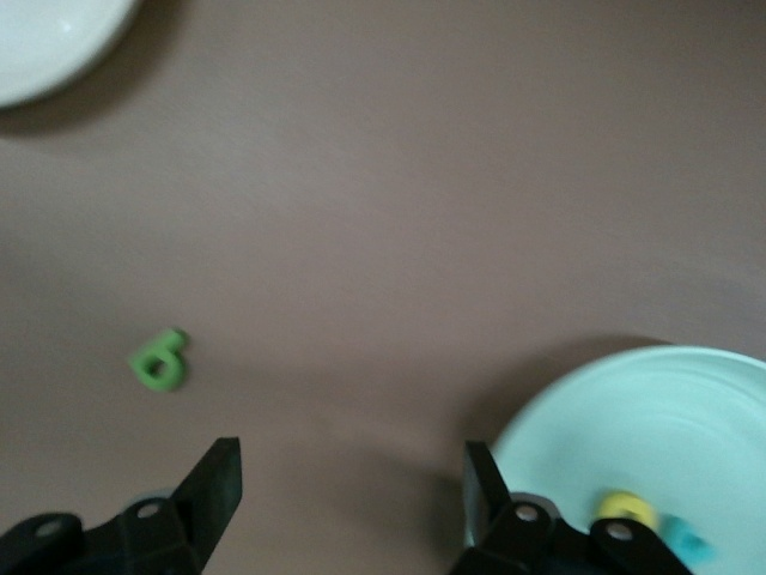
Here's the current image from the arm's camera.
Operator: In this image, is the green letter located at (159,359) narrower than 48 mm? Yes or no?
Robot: Yes
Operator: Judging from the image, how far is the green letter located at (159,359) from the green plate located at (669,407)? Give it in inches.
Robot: It's about 10.7 in.
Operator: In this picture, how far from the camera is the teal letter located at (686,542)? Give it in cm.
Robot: Approximately 23.7 cm.
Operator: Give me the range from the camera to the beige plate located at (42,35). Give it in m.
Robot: Approximately 0.249 m.
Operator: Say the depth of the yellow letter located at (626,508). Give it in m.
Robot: 0.237 m.
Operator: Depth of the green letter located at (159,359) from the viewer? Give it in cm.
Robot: I'd say 25.5 cm.
